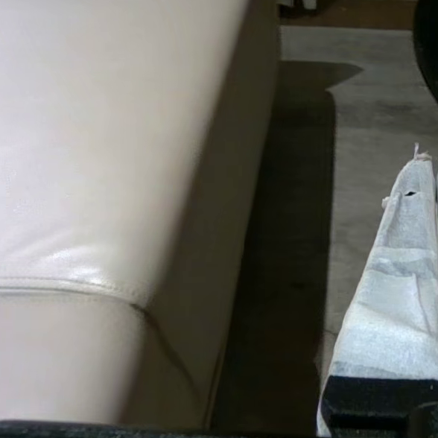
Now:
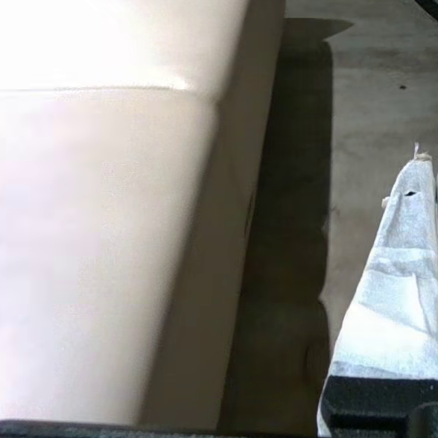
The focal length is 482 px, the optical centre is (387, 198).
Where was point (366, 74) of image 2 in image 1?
[374, 137]
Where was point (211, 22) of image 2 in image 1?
[153, 160]
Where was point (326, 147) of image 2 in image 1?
[324, 238]
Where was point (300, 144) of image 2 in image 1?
[293, 234]
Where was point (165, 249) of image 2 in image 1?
out of view
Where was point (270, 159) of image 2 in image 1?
[255, 256]
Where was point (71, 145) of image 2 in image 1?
out of view
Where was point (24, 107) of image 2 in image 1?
out of view
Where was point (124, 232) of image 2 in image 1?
out of view
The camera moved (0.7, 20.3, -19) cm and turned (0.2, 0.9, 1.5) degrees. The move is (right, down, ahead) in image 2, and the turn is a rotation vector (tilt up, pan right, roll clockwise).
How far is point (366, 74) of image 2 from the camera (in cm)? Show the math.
Match in image 1: (374, 137)
Lens distortion: small
Without the rotation = (374, 137) rotated by (-0.2, -0.9, -1.5) degrees = (365, 139)
Parallax in y = 139 - 74 = 65 px
Pixels from centre = 139 - 198 = -59 px
Depth = (focal length * move down - pixels from centre * move ahead) / parallax = (482 * 20.3 - (-59) * (-19)) / 65 = (9784.6 - 1121) / 65 = 8663.6 / 65 = 133.3 cm
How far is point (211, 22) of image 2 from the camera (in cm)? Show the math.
Match in image 1: (153, 160)
Lens distortion: small
Without the rotation = (153, 160) rotated by (-0.2, -0.9, -1.5) degrees = (143, 168)
Parallax in y = 168 - 22 = 146 px
Pixels from centre = 168 - 198 = -30 px
Depth = (focal length * move down - pixels from centre * move ahead) / parallax = (482 * 20.3 - (-30) * (-19)) / 146 = (9784.6 - 570) / 146 = 9214.6 / 146 = 63.1 cm
